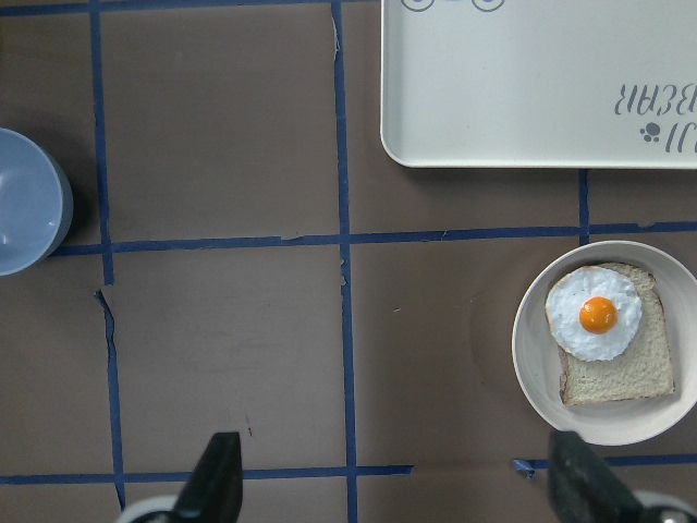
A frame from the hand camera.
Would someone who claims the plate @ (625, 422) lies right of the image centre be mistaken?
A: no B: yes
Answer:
A
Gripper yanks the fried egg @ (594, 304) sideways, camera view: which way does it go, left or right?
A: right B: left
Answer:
B
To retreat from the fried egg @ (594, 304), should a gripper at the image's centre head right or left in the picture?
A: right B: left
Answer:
B
